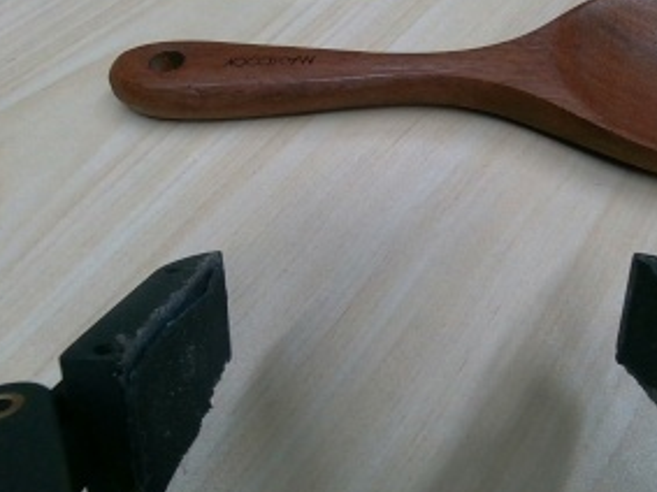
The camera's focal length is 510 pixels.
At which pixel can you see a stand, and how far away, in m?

Not in view

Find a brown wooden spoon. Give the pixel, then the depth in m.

<539, 75>, 0.133 m

